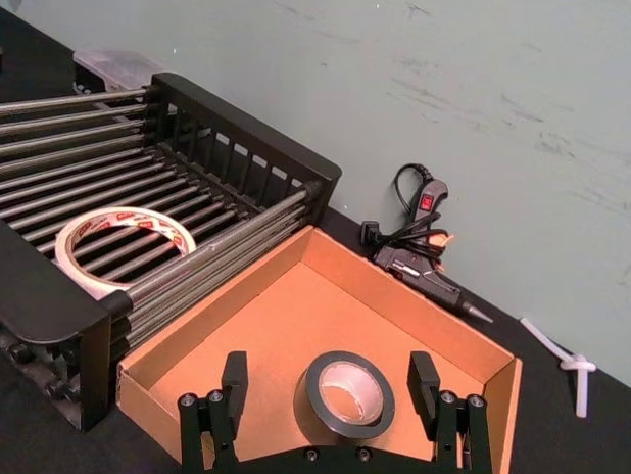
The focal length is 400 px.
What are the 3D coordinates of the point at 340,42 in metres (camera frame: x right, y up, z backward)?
(0.025, 0.191, -0.396)

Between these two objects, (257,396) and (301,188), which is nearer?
(257,396)

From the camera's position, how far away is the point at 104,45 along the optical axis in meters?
0.573

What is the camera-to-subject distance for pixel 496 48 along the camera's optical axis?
331 millimetres

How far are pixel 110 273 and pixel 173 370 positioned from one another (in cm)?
8.5

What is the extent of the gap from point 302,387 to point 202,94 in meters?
0.290

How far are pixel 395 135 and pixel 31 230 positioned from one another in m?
0.326

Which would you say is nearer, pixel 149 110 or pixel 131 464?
pixel 131 464

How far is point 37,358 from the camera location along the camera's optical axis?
22.4 cm

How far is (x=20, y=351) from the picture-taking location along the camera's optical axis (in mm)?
216

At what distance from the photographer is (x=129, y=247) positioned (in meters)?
0.303

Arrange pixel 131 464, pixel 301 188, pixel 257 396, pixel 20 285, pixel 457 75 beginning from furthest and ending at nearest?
1. pixel 457 75
2. pixel 301 188
3. pixel 257 396
4. pixel 131 464
5. pixel 20 285

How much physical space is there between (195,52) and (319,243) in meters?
0.309

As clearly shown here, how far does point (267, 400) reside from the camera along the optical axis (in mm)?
253

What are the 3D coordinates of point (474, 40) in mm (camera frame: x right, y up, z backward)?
(133, 165, -337)

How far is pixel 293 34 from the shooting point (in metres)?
0.419

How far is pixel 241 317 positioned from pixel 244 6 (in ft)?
1.113

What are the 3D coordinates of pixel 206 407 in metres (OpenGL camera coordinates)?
(-0.041, -0.064, -0.150)

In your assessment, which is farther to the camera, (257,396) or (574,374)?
(574,374)

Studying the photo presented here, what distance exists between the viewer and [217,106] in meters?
0.376

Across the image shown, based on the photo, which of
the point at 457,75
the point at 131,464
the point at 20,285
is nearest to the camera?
the point at 20,285

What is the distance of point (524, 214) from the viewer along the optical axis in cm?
36.7

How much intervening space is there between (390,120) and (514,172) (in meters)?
0.125
